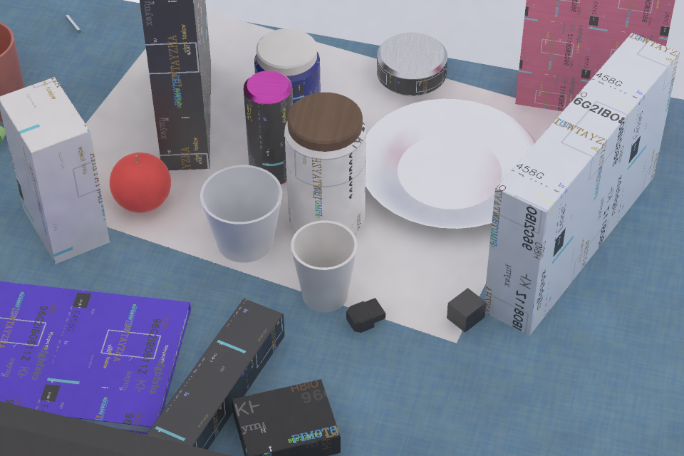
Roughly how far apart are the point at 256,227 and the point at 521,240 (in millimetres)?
286

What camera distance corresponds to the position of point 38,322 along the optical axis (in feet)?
5.146

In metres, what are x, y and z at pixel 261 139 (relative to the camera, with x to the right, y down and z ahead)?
(-0.088, -0.097, 1.661)

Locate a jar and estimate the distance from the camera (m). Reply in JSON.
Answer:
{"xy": [325, 161], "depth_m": 1.561}

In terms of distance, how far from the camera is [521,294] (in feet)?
5.032

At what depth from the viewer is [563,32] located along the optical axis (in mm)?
1714

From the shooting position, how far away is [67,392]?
1.508 meters

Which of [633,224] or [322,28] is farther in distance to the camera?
[322,28]

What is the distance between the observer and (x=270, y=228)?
1610 millimetres

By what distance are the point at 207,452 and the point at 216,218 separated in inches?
19.58

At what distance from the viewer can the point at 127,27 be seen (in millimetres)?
1911

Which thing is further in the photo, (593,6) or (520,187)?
(593,6)

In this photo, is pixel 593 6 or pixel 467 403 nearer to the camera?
pixel 467 403

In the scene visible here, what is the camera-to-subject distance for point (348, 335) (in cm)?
157.1

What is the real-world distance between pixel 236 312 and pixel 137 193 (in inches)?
7.83

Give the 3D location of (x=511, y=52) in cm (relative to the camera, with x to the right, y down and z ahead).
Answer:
(32.2, -33.2, 286.2)

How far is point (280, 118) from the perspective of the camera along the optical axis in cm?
164.2

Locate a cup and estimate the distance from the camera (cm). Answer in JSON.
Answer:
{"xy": [241, 204], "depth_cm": 166.3}

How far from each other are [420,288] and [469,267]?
6.1 centimetres
